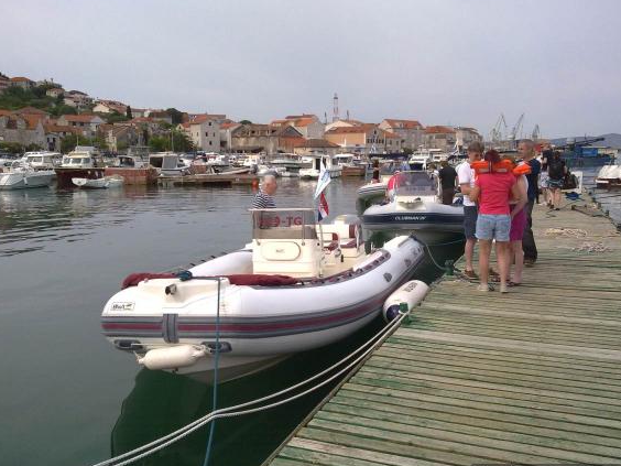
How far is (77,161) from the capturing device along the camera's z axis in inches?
1899

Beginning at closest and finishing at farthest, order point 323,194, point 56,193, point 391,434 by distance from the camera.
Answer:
point 391,434 → point 323,194 → point 56,193

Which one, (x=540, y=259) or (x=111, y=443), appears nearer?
(x=111, y=443)

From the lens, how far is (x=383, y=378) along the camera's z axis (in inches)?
182

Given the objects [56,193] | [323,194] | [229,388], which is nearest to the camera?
[229,388]

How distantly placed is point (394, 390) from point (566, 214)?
13.6 meters

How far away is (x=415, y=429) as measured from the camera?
3.73 m

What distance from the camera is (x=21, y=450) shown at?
17.3ft

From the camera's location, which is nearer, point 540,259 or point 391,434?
point 391,434

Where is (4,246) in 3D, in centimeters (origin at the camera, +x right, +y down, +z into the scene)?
(-1007, 44, 1695)

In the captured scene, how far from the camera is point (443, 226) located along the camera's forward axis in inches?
537

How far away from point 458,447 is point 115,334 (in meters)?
3.83

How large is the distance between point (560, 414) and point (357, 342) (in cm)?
409

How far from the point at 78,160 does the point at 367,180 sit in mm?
29744

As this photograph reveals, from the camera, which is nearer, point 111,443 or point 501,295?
point 111,443

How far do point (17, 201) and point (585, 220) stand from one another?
3259 centimetres

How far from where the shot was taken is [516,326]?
5.83 metres

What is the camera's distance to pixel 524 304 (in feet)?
21.6

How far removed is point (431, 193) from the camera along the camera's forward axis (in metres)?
14.8

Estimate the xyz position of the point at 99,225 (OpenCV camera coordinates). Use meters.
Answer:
(-9.07, -0.33, 22.16)

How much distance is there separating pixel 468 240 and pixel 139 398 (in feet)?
17.0

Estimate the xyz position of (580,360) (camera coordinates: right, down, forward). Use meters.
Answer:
(2.54, 1.20, 4.88)

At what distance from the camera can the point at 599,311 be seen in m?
6.34
